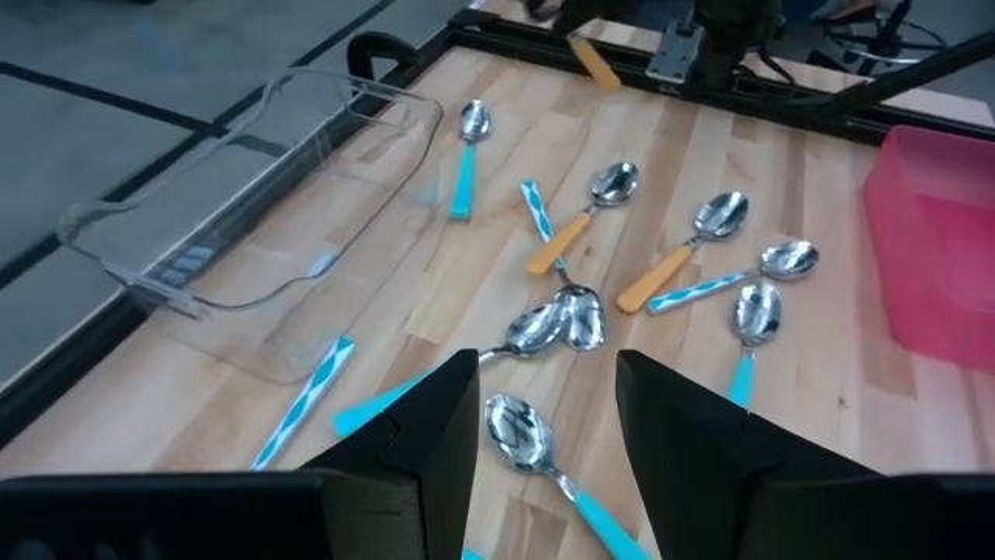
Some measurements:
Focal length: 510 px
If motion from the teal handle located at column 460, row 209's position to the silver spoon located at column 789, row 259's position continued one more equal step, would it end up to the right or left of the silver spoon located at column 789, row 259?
right
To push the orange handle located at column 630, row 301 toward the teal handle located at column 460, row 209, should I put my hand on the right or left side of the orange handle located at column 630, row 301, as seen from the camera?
right
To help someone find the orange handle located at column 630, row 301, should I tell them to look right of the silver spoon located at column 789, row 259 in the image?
no
